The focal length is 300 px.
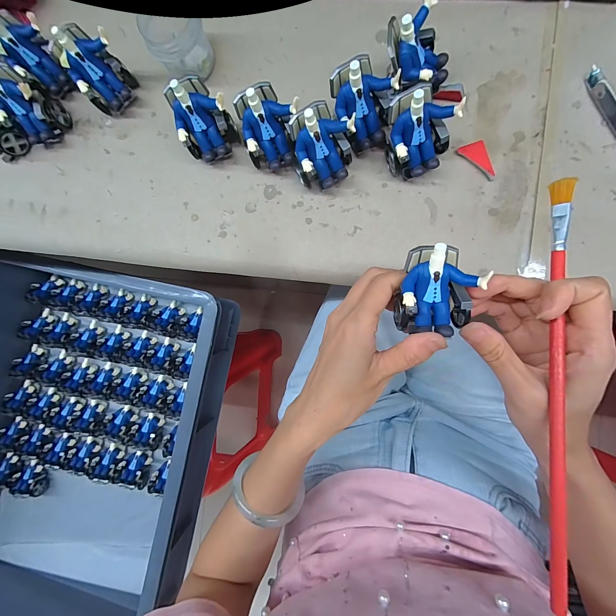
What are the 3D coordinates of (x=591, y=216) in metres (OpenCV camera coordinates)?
(0.241, -0.077, 0.252)

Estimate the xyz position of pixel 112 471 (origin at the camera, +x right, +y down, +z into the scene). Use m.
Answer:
(-0.336, 0.281, 0.510)

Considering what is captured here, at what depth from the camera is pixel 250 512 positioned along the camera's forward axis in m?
0.253

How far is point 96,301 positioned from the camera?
1.757 ft

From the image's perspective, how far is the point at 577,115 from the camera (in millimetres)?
255

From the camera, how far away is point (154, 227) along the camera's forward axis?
0.300m

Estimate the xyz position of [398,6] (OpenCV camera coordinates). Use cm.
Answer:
(8.2, -27.4, 27.0)

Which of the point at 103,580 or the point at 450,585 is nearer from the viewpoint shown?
the point at 450,585

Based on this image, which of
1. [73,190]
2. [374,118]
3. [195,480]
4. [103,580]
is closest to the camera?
[374,118]

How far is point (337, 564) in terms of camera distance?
0.263m

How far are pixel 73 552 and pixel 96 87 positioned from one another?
793mm

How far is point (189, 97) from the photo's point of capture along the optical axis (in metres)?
0.246

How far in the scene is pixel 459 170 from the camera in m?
0.265

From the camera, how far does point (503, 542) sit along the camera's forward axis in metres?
0.271

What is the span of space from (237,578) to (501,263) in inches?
14.18

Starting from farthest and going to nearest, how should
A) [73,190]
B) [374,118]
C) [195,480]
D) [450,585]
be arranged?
[195,480], [73,190], [374,118], [450,585]

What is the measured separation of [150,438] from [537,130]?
25.43 inches

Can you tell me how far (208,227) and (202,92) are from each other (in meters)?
0.113

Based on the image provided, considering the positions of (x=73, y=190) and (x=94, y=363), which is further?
(x=94, y=363)

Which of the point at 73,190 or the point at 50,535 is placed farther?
the point at 50,535

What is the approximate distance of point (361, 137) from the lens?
258 millimetres

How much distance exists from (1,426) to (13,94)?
58.8 cm

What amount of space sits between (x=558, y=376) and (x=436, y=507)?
6.81 inches
